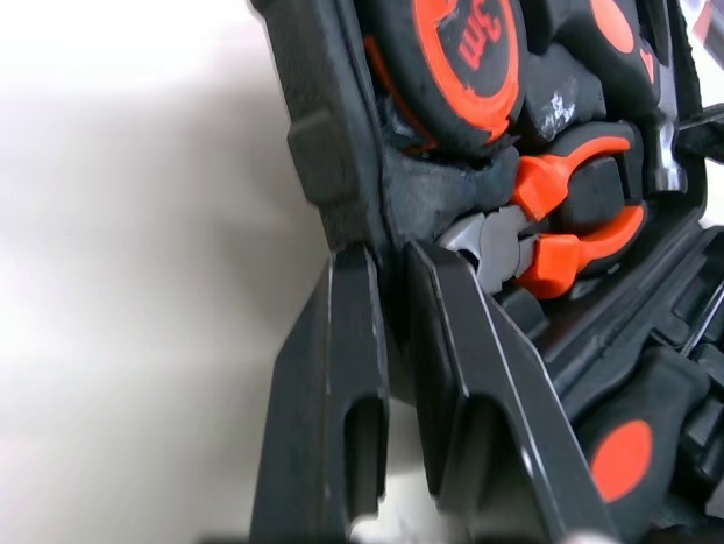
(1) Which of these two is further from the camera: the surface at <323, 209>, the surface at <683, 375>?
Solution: The surface at <683, 375>
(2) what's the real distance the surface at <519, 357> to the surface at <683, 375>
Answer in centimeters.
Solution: About 11.1 cm
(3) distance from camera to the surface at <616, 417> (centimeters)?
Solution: About 12.2 cm
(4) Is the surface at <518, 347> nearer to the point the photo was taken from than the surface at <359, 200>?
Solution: Yep
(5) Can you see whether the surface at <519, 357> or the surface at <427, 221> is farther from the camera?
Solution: The surface at <427, 221>
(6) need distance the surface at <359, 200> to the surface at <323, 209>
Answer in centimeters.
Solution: About 1.1 cm
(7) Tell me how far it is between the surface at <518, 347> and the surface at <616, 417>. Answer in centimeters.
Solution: About 7.8 cm
